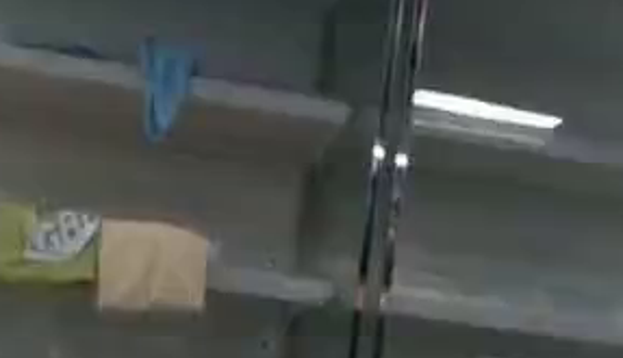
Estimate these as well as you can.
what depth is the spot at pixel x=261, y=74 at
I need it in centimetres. 174.1 cm.
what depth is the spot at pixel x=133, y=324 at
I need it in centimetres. 154.9 cm.
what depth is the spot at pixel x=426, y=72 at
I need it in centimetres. 138.2 cm.
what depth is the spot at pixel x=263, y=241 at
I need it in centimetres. 166.0 cm.
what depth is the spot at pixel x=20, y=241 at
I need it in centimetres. 118.6 cm.
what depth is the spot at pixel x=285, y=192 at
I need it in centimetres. 168.3 cm.
